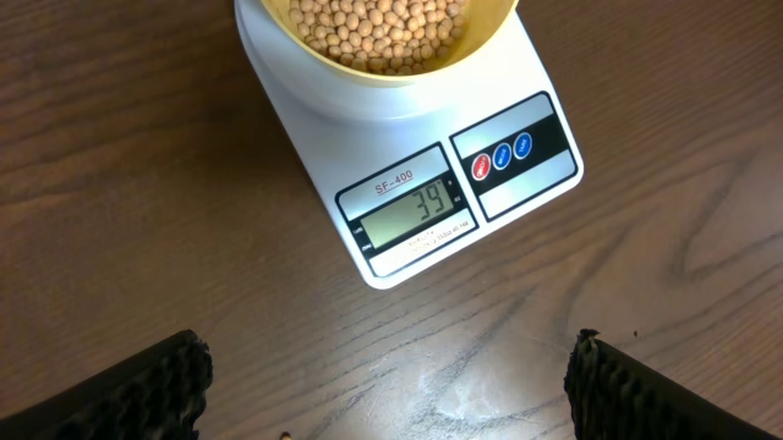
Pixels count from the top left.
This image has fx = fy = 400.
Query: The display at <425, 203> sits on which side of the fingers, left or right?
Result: Right.
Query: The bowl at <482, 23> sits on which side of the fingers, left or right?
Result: Right.
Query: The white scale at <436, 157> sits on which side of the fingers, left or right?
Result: Right.
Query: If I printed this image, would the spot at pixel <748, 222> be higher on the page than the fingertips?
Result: Yes.
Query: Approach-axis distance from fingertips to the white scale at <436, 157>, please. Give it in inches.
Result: 5.8 in.
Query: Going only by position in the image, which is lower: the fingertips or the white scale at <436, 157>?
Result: The fingertips.
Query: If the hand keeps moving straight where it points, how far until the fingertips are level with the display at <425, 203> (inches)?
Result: 5.4 in.
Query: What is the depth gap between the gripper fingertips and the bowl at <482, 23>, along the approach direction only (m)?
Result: 0.134 m.
